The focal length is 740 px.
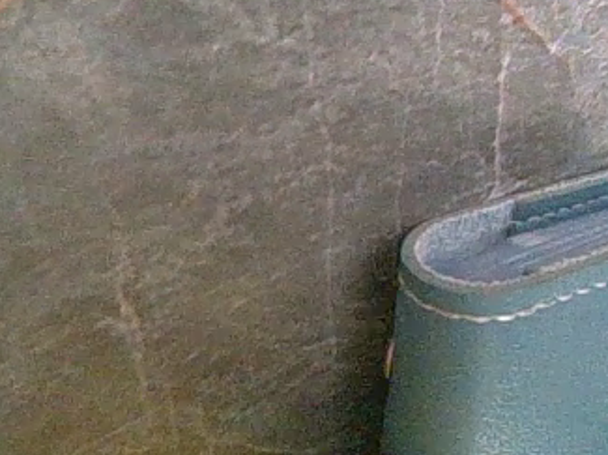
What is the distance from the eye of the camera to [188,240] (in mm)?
72

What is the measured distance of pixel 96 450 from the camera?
0.247 ft

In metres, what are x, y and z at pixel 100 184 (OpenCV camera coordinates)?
(-0.018, -0.004, 0.064)

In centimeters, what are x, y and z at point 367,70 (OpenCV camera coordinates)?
(0.7, -1.6, 7.6)

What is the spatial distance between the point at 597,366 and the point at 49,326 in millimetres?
66

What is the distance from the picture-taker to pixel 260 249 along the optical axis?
77 mm

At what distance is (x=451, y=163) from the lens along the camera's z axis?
89mm

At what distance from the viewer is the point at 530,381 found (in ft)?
0.281

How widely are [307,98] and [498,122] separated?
1.18 inches

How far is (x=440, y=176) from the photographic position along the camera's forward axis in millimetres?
89

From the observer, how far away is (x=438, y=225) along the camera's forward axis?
8.9 cm

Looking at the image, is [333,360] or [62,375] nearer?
[62,375]

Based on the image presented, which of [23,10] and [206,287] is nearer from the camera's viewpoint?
[23,10]

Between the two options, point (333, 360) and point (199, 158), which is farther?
point (333, 360)

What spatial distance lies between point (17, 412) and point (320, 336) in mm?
35

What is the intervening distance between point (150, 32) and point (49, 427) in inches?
1.52

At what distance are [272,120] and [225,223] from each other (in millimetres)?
11

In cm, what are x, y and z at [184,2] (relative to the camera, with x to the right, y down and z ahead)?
(-1.0, -1.9, 6.2)

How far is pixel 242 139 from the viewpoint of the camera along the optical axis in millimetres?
70

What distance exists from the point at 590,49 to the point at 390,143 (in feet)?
0.113

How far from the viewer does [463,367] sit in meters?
0.080
